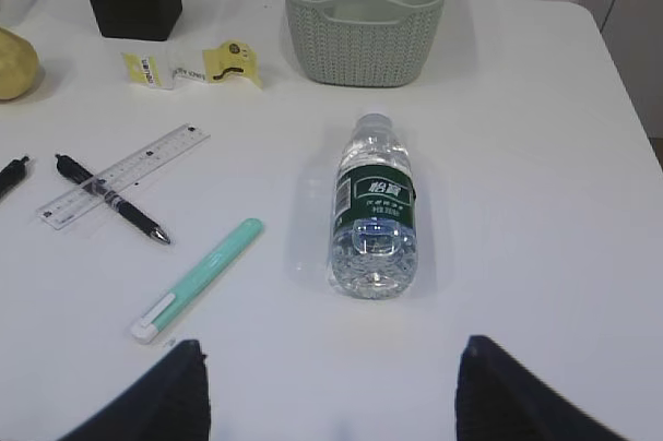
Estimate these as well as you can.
How much do the fingers need to go left or right to get in line with the bottle, in centimetres?
Answer: 3.6 centimetres right
The bottle: how far in front of the fingers, along the direction the hand points, in centimetres?
Answer: ~24.3 centimetres
